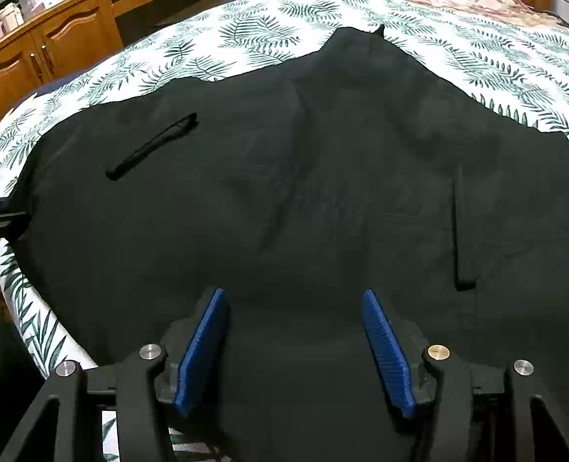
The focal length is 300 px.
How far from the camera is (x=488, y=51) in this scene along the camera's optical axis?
0.402m

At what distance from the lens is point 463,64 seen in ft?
1.178

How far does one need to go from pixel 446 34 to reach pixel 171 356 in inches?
26.73

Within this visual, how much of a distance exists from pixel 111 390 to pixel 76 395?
0.011 m

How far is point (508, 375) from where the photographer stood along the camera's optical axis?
0.062m

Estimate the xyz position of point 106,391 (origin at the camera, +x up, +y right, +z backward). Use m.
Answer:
(-0.045, -0.048, -0.064)

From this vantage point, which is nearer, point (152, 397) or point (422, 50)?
point (152, 397)

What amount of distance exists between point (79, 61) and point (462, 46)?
1183 mm

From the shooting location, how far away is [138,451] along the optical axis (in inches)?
1.74

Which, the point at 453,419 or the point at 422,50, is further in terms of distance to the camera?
the point at 422,50

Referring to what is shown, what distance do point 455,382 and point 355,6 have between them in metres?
0.815

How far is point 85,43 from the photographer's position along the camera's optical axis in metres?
0.785

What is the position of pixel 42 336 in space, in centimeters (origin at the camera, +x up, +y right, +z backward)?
(-6.5, -14.2, -13.0)

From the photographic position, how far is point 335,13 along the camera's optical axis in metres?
0.550

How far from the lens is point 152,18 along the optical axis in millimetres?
1050

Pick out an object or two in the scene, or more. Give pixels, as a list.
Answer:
- black garment [321, 196]

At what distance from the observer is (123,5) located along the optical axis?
854 millimetres
